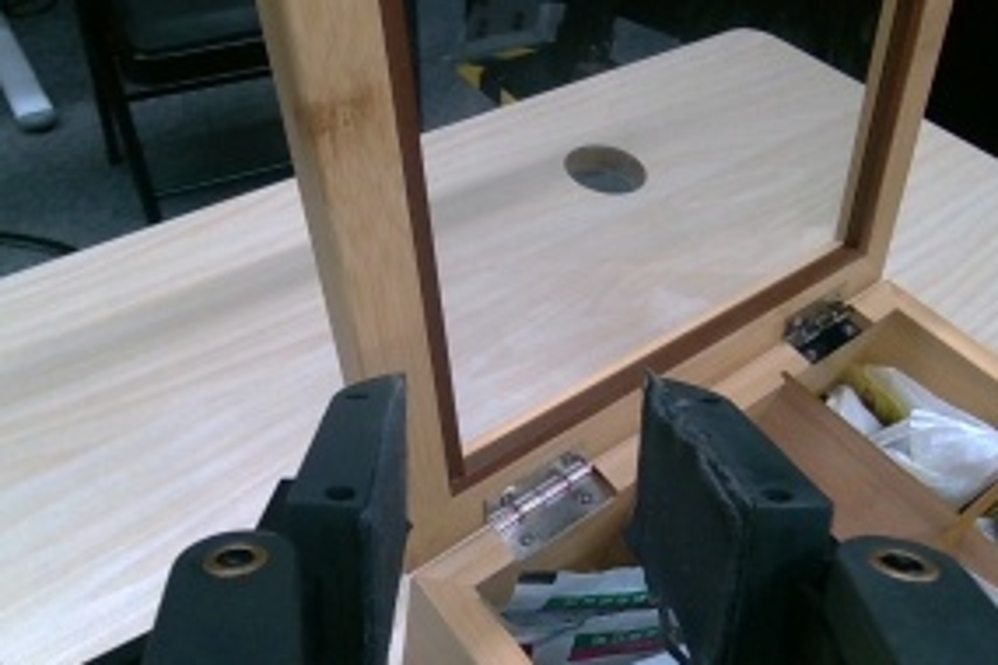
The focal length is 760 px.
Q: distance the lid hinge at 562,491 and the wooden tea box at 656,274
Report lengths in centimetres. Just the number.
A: 7.1
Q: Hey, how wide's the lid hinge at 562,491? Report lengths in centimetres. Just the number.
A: 1.7
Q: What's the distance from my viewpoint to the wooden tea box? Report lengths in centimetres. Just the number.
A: 22.9
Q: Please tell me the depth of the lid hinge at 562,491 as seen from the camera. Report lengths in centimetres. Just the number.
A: 22.3
